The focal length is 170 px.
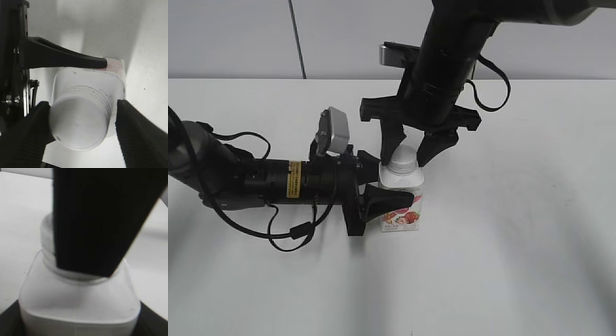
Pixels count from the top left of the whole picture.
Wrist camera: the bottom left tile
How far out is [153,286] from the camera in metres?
0.219

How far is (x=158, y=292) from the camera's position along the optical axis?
0.213 m

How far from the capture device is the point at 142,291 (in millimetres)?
210

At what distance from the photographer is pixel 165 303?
7.96 inches

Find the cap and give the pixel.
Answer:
[47, 234]

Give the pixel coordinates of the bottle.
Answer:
(79, 302)
